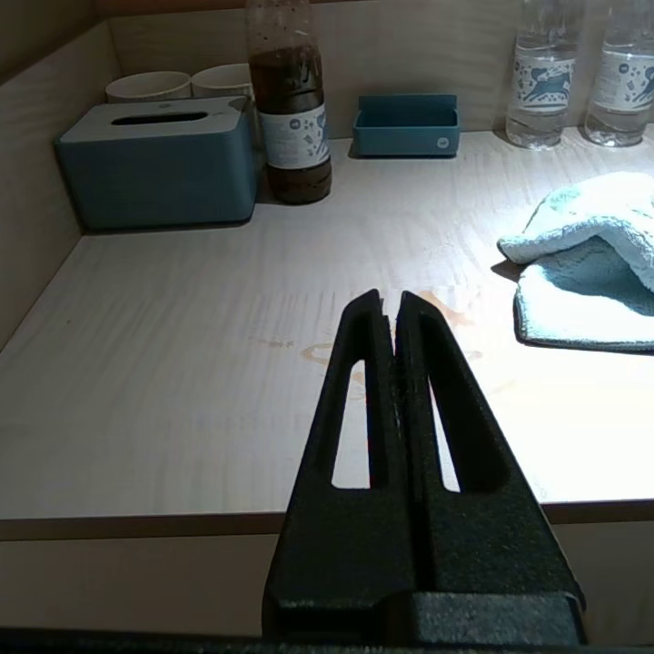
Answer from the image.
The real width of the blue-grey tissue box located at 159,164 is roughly 17.1 cm.
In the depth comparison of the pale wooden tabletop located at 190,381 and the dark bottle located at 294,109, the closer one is the pale wooden tabletop.
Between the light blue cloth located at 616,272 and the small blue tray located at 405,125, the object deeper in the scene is the small blue tray.
